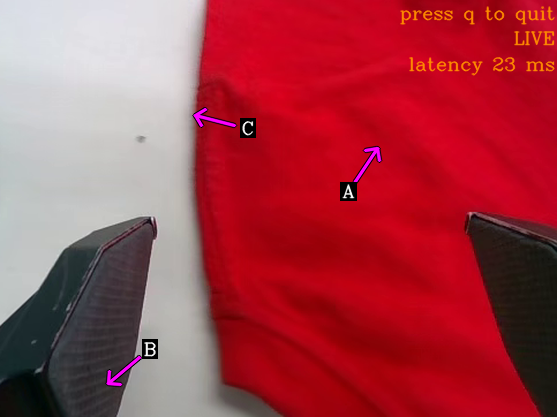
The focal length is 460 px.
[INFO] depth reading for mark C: 17.3 cm
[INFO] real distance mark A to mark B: 13.5 cm
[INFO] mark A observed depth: 17.8 cm
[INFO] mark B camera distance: 7.1 cm
